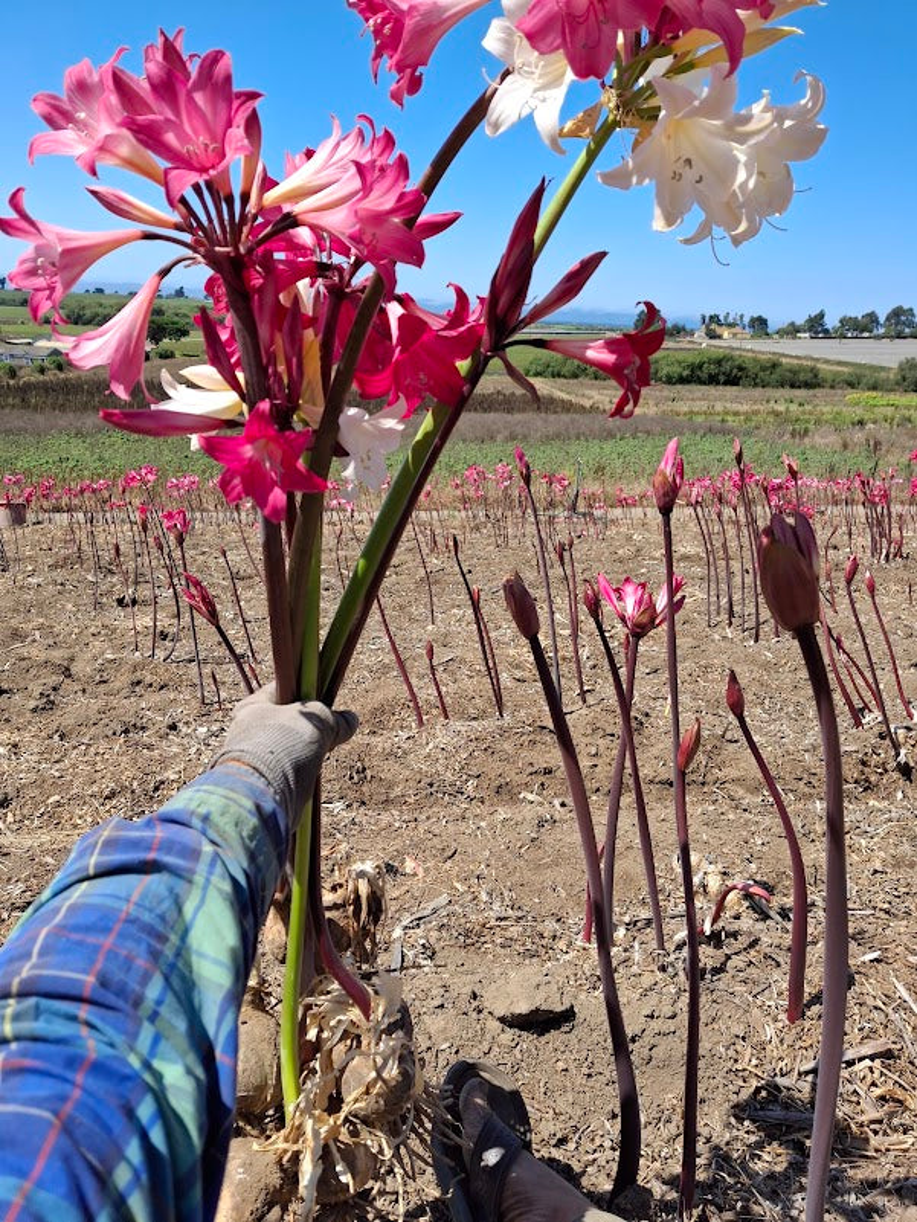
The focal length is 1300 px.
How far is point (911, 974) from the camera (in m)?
1.552
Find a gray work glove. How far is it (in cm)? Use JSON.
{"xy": [284, 743], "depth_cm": 92.8}
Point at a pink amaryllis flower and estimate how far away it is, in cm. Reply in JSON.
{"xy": [356, 199], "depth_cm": 81.7}
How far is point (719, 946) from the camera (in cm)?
163.4
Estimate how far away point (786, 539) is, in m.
0.870
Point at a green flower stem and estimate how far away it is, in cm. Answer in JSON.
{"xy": [299, 858], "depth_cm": 100.6}
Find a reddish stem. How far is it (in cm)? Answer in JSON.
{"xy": [833, 937], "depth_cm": 92.8}
